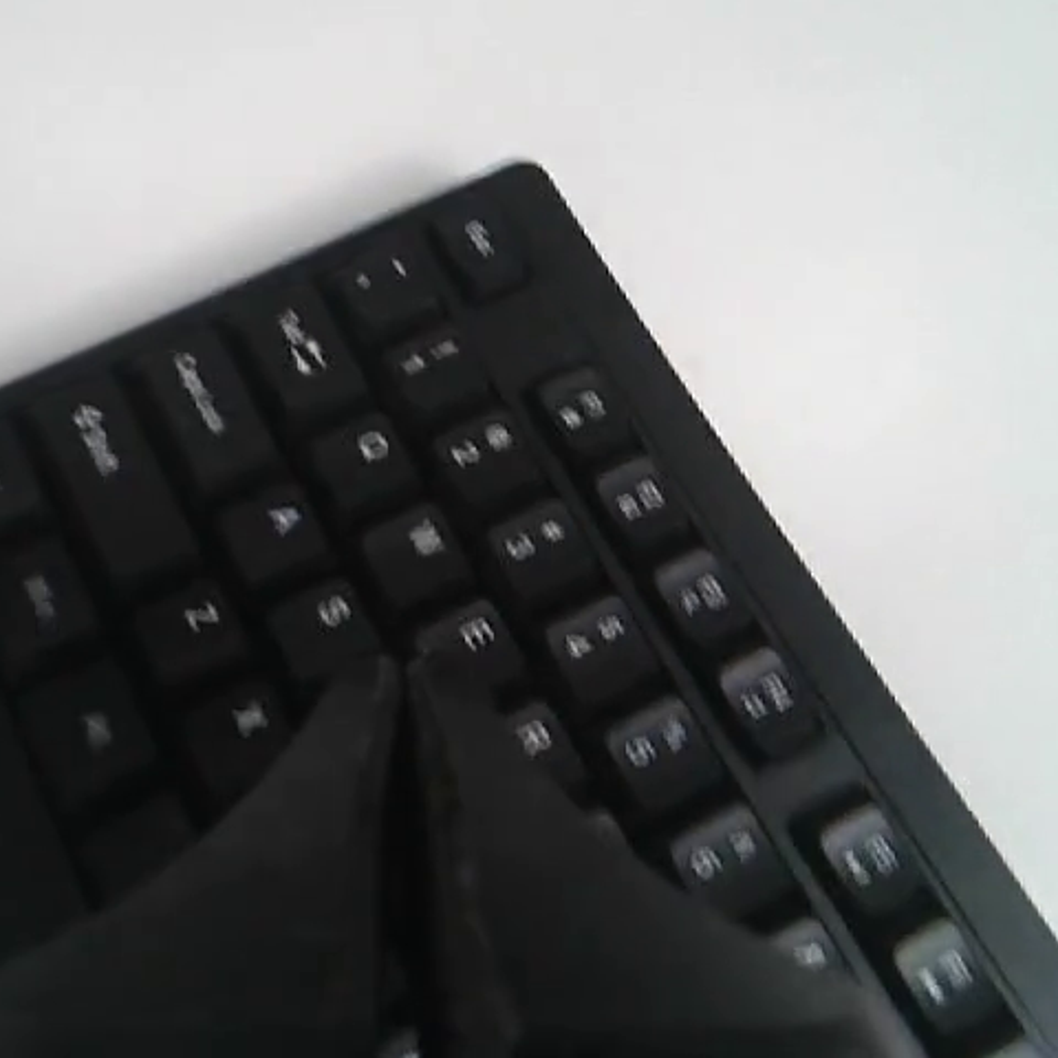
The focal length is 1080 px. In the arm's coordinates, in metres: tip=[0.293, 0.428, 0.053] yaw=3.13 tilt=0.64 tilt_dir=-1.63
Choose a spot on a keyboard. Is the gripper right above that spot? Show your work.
Keyboard: pixel (424, 439)
Going straight down, the gripper lands at: (371, 794)
Offset right in the picture ~ 0.007 m
Offset up in the picture ~ 0.057 m
Picture right, in the arm's axes = (cos(yaw), sin(yaw)) = (cos(3.13), sin(3.13)) = (-1.000, 0.012)
Picture up, in the arm's axes = (-sin(yaw), cos(yaw)) = (-0.012, -1.000)
Move = offset right * picture right + offset up * picture up = 0.007 * (-1.000, 0.012) + 0.057 * (-0.012, -1.000) = (-0.008, -0.057) m
Target = tip + move = (0.293, 0.428) + (-0.008, -0.057) = (0.285, 0.371) m
Length of the move = sqrt((-0.008)**2 + (-0.057)**2) = 0.058 m
Lined up (within 0.02 m)? 0.058 >= 0.02, so no
